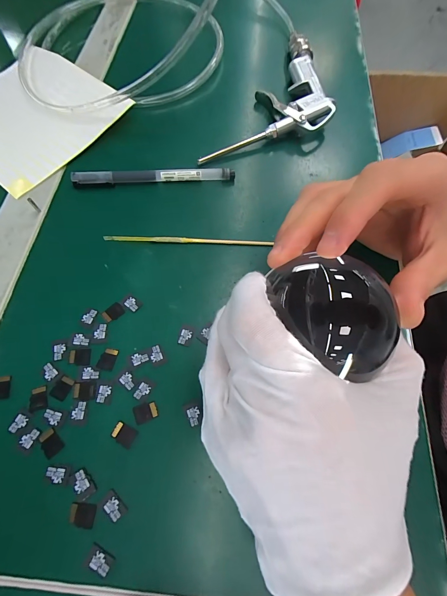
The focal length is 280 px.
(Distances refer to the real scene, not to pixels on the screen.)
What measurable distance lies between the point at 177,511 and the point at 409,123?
111.5cm

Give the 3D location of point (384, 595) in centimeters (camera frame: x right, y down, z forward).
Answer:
(6.2, 11.3, 10.8)

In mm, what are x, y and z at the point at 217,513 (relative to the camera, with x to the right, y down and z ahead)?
(-4, 126, 166)

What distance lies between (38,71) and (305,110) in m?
0.311

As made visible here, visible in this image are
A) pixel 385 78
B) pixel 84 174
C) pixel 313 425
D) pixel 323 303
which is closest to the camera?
pixel 313 425

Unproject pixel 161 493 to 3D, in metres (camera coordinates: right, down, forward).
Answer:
(-0.037, 0.117, 0.169)

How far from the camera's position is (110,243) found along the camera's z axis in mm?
233

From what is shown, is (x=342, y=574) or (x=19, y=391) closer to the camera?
(x=342, y=574)

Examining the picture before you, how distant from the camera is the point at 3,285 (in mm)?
217

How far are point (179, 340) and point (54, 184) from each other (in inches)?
7.62

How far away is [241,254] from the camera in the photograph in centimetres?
23.5

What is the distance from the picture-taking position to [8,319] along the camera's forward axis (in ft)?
0.680

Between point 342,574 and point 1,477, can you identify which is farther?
point 1,477

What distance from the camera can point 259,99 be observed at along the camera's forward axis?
1.016 ft

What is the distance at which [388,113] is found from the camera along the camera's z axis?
0.829 metres

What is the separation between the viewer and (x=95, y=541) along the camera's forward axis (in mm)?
158

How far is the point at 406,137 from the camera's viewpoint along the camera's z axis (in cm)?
86.8

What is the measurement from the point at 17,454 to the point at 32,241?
0.157 meters

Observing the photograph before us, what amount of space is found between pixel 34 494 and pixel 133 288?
0.140m

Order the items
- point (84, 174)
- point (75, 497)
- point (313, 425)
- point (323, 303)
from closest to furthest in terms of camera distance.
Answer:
point (313, 425) → point (323, 303) → point (75, 497) → point (84, 174)

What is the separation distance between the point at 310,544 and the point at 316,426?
0.052 m

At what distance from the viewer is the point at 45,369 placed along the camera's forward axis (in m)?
0.195

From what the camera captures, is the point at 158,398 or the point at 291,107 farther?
the point at 291,107
